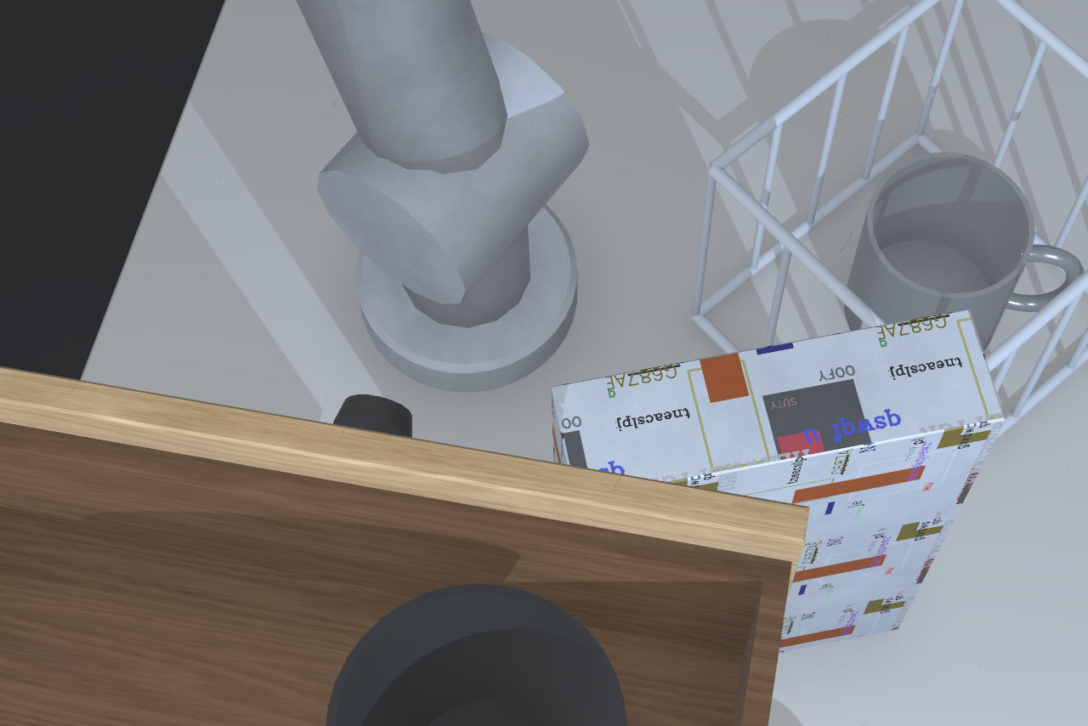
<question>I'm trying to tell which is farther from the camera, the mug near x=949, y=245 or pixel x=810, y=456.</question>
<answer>mug near x=949, y=245</answer>
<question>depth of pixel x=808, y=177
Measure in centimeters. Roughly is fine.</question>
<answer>118</answer>
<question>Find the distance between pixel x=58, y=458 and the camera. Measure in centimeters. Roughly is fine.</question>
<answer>62</answer>
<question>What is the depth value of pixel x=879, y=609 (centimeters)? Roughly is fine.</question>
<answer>101</answer>
